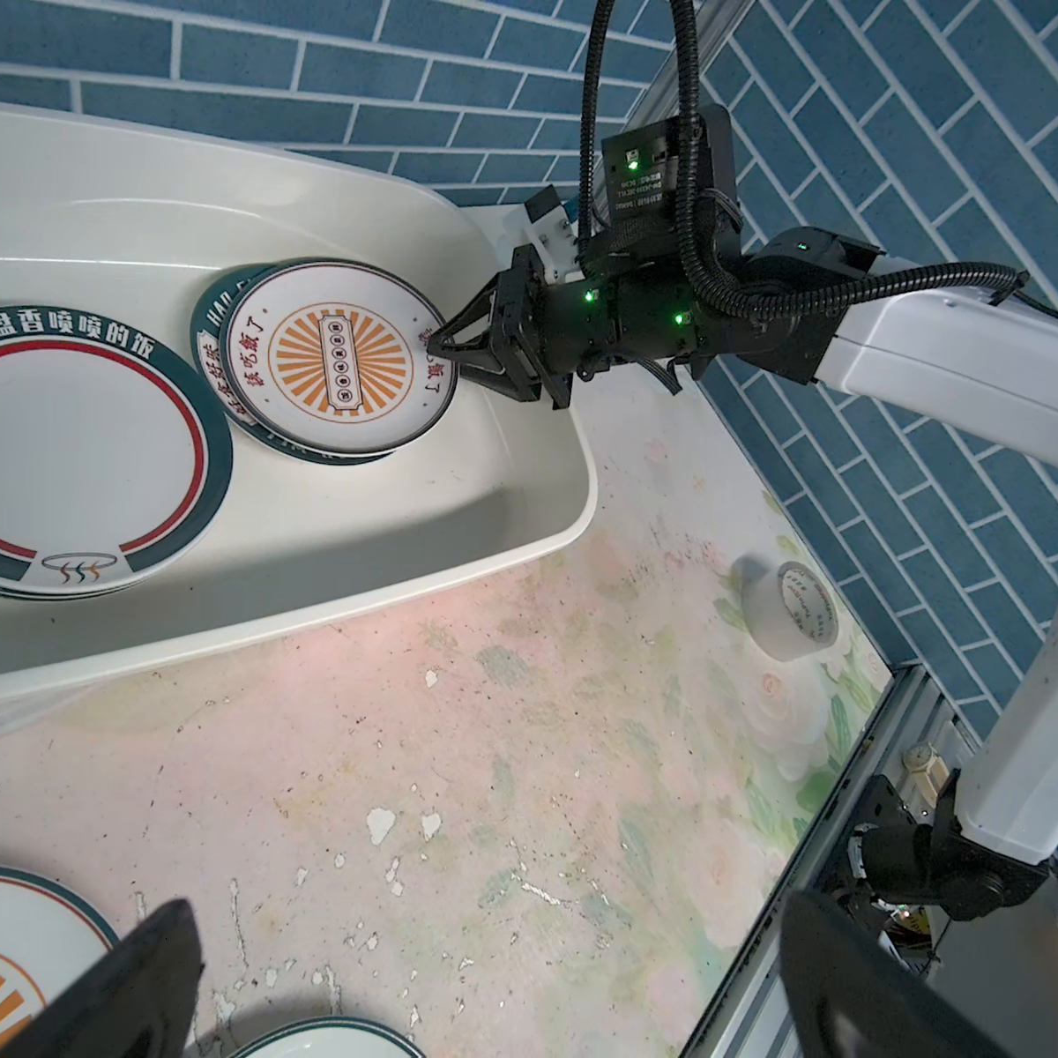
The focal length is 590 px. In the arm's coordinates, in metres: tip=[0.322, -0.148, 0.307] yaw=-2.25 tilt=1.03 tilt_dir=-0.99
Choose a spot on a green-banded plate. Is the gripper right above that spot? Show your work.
Green-banded plate: pixel (56, 448)
Going straight down, the gripper lands at: (233, 920)
Offset right in the picture ≈ -0.145 m
Offset up in the picture ≈ 0.232 m
Picture right, in the arm's axes = (cos(yaw), sin(yaw)) = (cos(-2.25), sin(-2.25)) = (-0.628, -0.778)
Picture up, in the arm's axes = (-sin(yaw), cos(yaw)) = (0.778, -0.628)
Move = offset right × picture right + offset up × picture up = -0.145 × (-0.628, -0.778) + 0.232 × (0.778, -0.628) = (0.272, -0.033) m
Goal = tip + move = (0.322, -0.148) + (0.272, -0.033) = (0.594, -0.181) m
Distance to move = √(0.272² + (-0.033)²) = 0.274 m
Lined up (within 0.02 m)? 0.274 ≥ 0.02, so no
